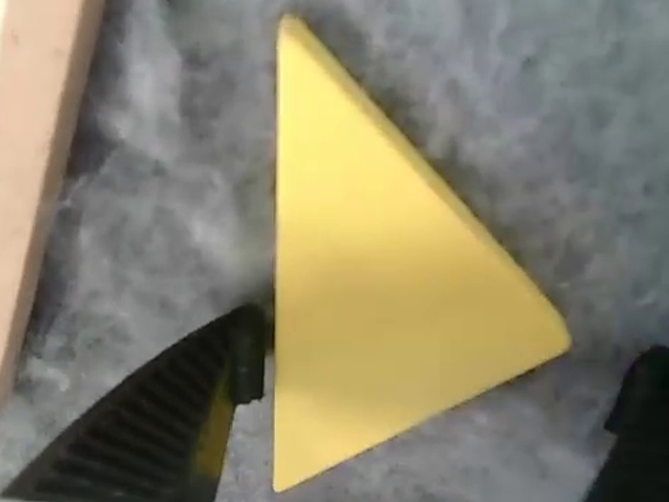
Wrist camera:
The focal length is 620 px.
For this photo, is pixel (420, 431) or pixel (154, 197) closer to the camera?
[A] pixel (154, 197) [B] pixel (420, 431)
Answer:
A
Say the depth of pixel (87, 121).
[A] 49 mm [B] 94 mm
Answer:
B
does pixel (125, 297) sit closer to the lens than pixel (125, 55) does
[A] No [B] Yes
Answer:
A
